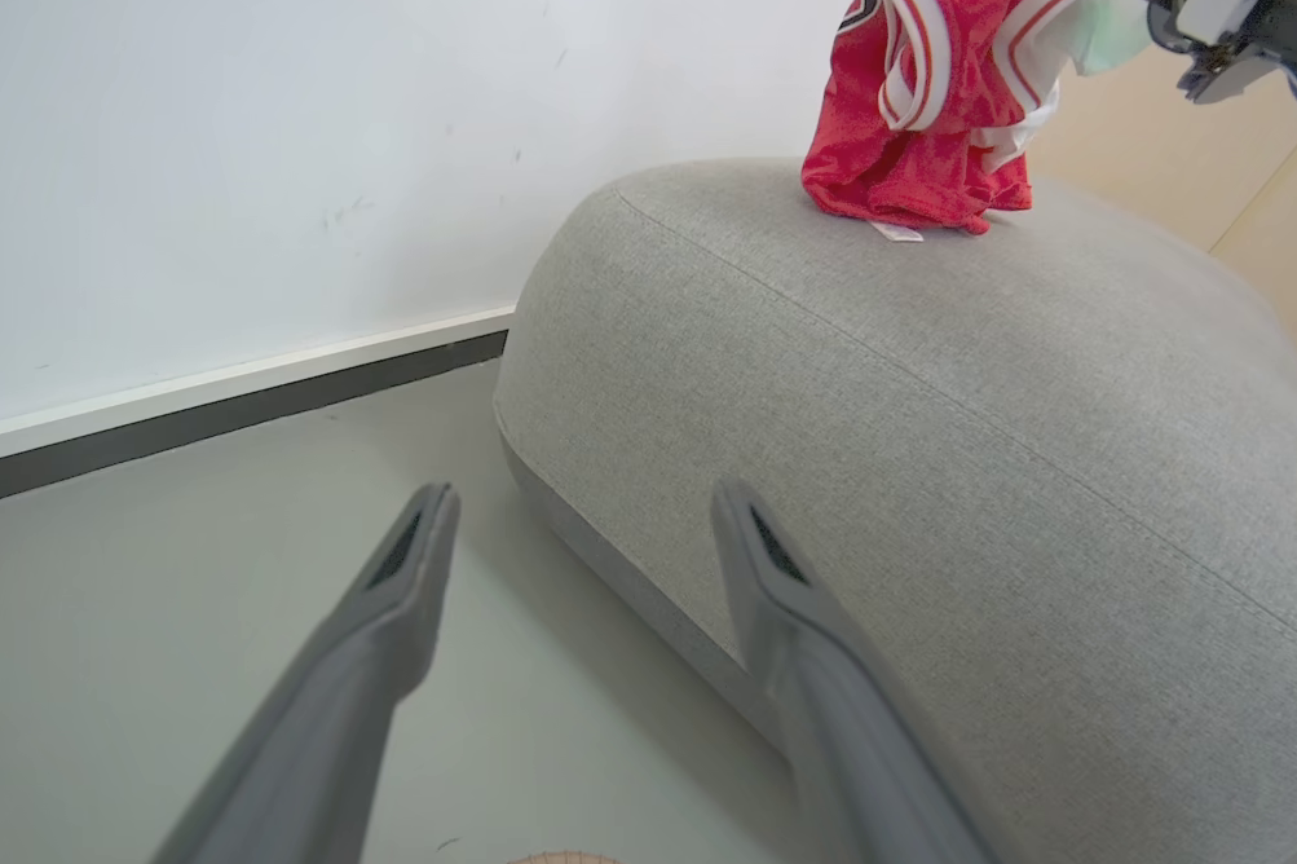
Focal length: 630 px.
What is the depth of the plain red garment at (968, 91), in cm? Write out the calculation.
Physical size ≈ 12.8 cm
Endpoints: (832, 52), (1043, 113)
Size in pixels = √((1043 - 832)² + (113 - 52)²) = 220 px
Depth = focal length · physical size / size in pixels = 630 · 12.8 / 220 = 36.7 cm
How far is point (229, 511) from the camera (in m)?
0.527
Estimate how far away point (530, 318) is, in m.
0.469
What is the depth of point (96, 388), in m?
0.481
